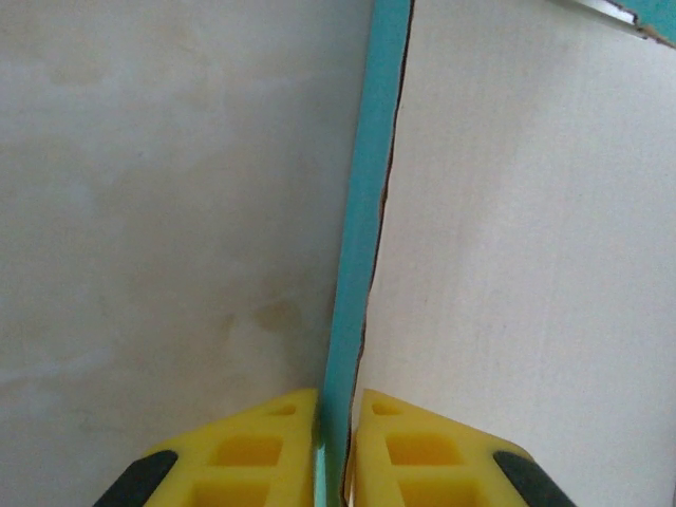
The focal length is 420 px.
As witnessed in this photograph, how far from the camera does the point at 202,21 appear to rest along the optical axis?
0.081 meters

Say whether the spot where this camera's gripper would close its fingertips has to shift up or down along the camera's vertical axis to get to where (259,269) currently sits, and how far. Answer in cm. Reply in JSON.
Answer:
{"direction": "up", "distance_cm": 3.2}

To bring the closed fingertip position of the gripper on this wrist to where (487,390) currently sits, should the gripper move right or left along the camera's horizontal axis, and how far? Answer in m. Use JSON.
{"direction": "right", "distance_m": 0.041}

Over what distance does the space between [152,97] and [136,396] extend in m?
0.059

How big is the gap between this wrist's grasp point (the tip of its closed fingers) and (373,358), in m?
0.015

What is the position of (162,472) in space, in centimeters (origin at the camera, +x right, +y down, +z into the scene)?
(-2.4, 3.1, 5.9)

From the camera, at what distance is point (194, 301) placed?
0.278ft

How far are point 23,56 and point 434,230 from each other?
0.293ft

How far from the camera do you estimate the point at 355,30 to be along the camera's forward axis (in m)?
0.091

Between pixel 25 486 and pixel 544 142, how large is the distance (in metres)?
0.140

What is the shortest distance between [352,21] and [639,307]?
0.119 m

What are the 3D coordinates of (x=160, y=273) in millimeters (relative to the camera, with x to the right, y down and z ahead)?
(-34, 3, 82)

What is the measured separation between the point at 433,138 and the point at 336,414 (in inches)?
2.63

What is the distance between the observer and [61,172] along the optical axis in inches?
2.97

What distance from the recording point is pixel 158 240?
3.22 inches

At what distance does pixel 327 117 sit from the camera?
0.298 feet

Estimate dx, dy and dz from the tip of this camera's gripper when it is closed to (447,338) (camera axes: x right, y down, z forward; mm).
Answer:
(28, -14, 11)

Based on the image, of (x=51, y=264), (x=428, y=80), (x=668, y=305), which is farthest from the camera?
(x=668, y=305)

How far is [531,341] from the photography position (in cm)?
11.4

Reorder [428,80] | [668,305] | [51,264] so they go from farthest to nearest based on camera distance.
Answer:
[668,305] → [428,80] → [51,264]

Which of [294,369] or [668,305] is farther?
[668,305]

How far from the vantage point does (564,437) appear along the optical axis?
121 millimetres

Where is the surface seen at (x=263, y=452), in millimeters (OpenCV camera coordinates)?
(-12, 34, 72)

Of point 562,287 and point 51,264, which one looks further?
point 562,287

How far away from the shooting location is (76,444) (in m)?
0.080

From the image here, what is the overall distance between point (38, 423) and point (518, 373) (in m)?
0.112
